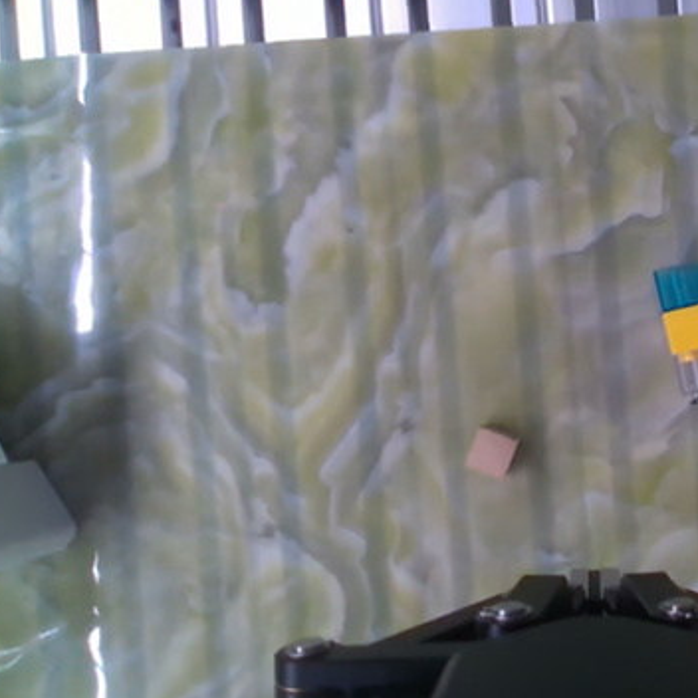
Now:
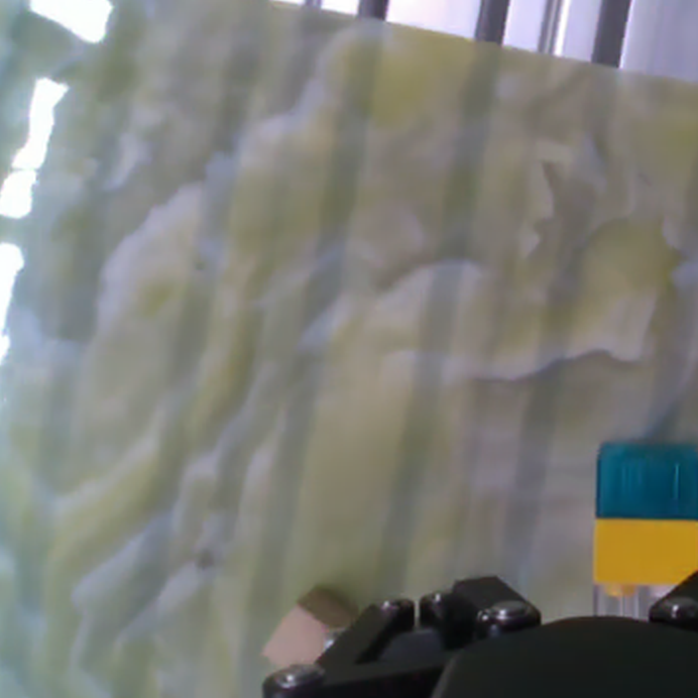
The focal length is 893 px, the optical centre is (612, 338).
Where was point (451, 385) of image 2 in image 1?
[540, 264]
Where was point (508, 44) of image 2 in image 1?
[516, 24]
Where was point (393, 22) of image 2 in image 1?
[435, 31]
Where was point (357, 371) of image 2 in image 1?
[474, 272]
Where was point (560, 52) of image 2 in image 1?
[552, 20]
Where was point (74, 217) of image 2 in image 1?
[254, 218]
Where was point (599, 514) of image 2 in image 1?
[665, 309]
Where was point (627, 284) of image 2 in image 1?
[641, 164]
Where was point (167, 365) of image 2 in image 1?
[344, 302]
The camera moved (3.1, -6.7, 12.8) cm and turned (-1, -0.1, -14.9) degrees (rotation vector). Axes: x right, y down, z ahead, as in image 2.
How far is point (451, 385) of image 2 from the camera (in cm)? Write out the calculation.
In image 1: (540, 264)
Lens distortion: small
With the camera's turn undone = (540, 264) rotated by (1, 0.1, 14.9) degrees = (565, 233)
Parallax in y = 233 − 385 = -152 px
Pixels from centre = 233 − 338 = -105 px
Depth = (focal length × move down − pixels from centre × move ahead) ÷ parallax = (893 × (-6.7) − (-105) × 12.8) ÷ (-152) = (-5983.1 − (-1344)) ÷ (-152) = -4639.1 ÷ (-152) = 30.5 cm
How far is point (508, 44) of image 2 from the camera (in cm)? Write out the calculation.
In image 1: (516, 24)
Lens distortion: small
With the camera's turn undone = (516, 24) rotated by (1, 0.1, 14.9) degrees = (603, -7)
Parallax in x = 603 − 508 = 95 px
Pixels from centre = 603 − 612 = -9 px
Depth = (focal length × move right − pixels from centre × move ahead) ÷ parallax = (893 × 3.1 − (-9) × 12.8) ÷ 95 = (2768.3 − (-115.2)) ÷ 95 = 2883.5 ÷ 95 = 30.4 cm
